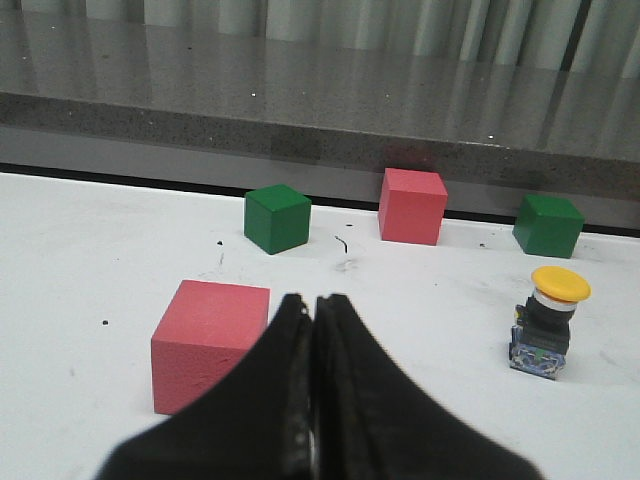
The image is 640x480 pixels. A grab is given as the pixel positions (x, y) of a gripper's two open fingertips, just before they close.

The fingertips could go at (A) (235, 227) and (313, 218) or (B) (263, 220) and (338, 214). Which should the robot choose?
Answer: A

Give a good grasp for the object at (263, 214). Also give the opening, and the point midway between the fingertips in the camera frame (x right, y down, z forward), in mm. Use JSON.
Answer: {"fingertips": [[237, 232], [312, 215]], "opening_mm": 88, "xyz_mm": [-44, 6, 494]}

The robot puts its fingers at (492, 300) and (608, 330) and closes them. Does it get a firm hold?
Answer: Yes

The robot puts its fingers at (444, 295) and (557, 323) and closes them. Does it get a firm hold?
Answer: No

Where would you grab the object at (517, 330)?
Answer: [[506, 297], [594, 331]]

